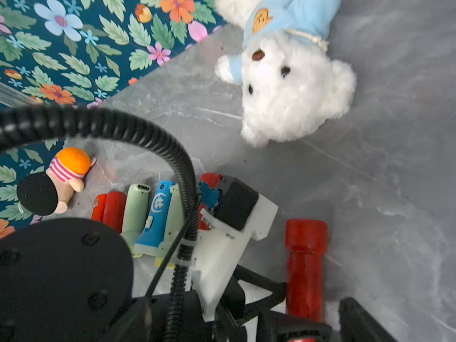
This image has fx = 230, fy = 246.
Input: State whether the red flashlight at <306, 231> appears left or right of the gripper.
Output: right
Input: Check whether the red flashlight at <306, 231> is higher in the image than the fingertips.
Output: yes
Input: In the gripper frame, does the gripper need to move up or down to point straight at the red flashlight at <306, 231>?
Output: down
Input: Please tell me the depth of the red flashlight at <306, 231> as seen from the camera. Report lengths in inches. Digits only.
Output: 9.3
